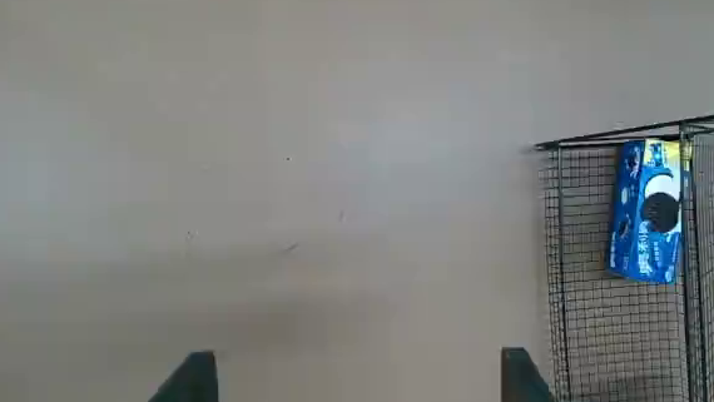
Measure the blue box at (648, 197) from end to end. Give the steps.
True span ≈ 17.3 cm
Opposite edges: (641, 280), (654, 139)
Span in pixels = √((654 − 641)² + (280 − 139)²) = 142 px
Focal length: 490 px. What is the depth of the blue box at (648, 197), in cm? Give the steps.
Distance = focal length × true span / span in pixels = 490 × 17.3 / 142 = 59.7 cm
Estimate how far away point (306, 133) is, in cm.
61.7
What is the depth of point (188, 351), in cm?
60.4
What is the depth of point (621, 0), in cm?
65.5
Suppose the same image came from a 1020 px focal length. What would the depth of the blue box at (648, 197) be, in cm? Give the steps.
Distance = focal length × true span / span in pixels = 1020 × 17.3 / 142 = 124.3 cm
